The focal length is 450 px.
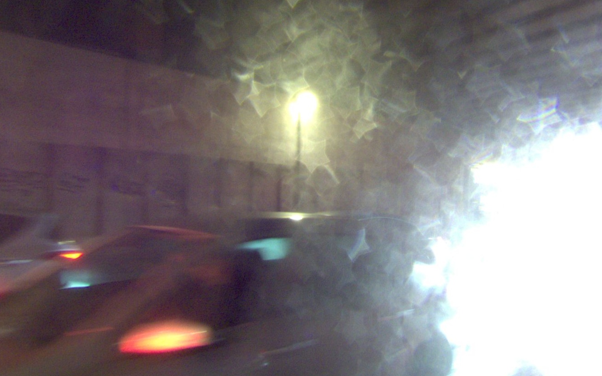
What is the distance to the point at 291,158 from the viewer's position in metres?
14.4

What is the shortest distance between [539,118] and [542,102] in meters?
3.44

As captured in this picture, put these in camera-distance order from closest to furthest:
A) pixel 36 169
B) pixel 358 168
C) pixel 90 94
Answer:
pixel 36 169
pixel 90 94
pixel 358 168

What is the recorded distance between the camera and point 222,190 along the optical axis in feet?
41.8

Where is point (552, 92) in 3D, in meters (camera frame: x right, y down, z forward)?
(8.51, -3.11, 15.44)

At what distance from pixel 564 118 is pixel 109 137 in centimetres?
1856

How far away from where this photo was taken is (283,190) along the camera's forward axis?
14.2 meters

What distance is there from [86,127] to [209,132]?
3161mm

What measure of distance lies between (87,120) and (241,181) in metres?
4.35

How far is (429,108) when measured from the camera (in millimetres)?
19031

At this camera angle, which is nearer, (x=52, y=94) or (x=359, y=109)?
(x=52, y=94)

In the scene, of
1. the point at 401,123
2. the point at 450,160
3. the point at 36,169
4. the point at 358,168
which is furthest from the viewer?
the point at 450,160

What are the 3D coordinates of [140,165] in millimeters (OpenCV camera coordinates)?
(-3969, -534, 11295)

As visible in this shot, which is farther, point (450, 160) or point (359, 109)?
point (450, 160)

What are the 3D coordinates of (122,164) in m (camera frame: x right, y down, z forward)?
(-4.31, -0.54, 11.00)

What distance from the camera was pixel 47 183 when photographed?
994cm

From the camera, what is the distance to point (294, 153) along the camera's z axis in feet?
47.5

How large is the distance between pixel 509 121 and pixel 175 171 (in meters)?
15.7

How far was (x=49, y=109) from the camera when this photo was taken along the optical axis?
32.7 ft

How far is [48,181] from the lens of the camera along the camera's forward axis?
32.6ft

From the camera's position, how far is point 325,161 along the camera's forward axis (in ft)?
50.3

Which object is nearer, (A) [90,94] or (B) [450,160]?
(A) [90,94]

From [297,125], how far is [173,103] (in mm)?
4175
